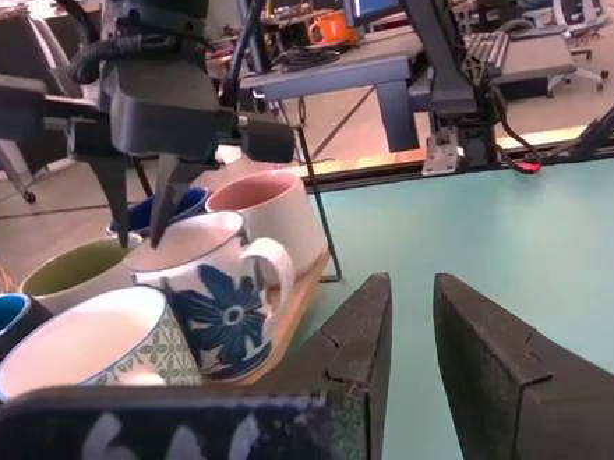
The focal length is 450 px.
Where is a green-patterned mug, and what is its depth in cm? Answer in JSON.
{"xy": [110, 343], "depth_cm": 23.0}
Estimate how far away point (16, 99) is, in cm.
23.9
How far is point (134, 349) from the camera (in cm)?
21.9
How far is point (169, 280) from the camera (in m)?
0.284
